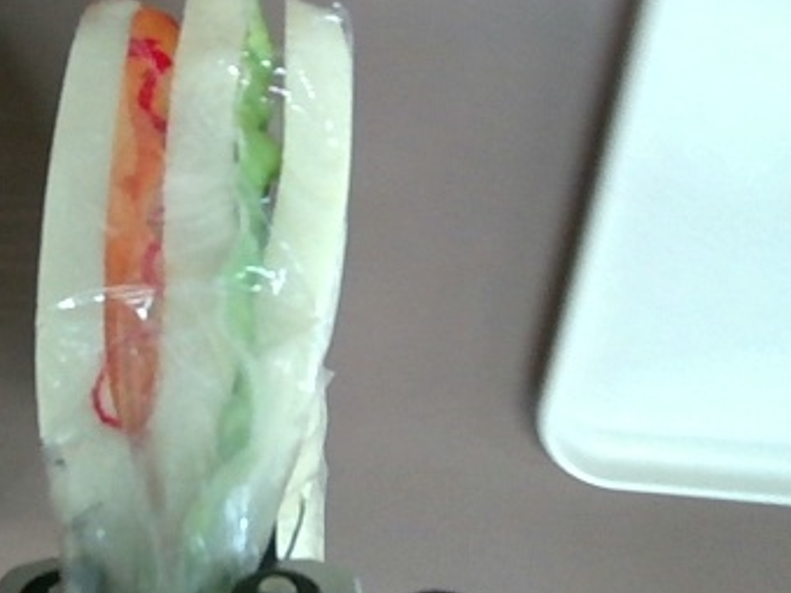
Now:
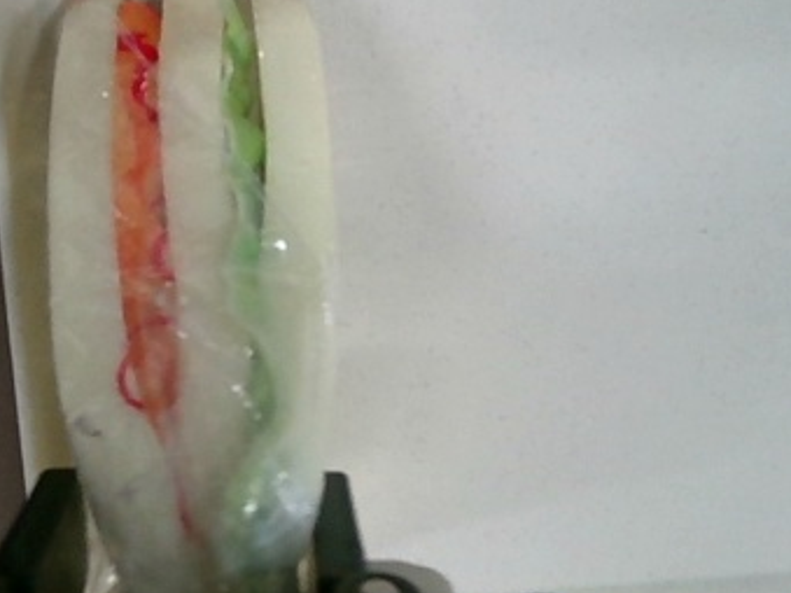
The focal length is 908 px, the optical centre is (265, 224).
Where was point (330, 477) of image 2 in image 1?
on the gripper
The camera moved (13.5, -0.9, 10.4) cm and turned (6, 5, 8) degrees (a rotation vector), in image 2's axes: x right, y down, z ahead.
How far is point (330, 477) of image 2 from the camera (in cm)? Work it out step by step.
In image 1: it moves with the camera, so can't triangulate
Depth ~ 15.3 cm
